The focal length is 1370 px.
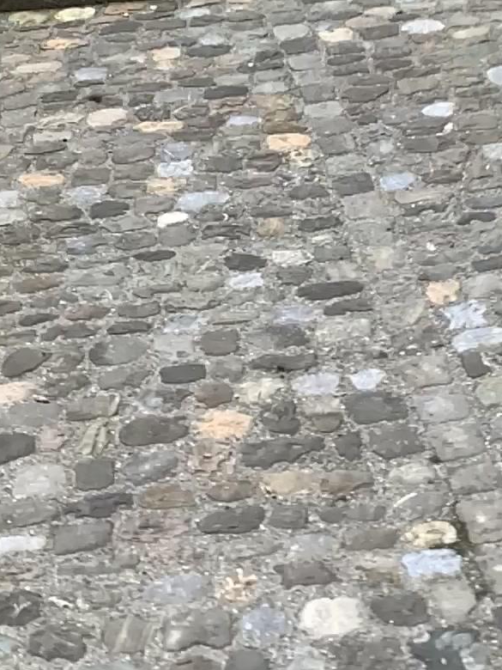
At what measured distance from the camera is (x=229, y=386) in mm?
2380

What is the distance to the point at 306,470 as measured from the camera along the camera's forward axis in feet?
7.15

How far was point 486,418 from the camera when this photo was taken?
2.25 m

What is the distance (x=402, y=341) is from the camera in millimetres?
2453

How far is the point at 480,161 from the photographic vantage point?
2.99 m

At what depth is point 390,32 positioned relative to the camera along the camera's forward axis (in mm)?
3638

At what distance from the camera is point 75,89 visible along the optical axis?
11.5 ft

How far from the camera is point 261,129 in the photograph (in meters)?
3.22

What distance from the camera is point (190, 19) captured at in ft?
12.6
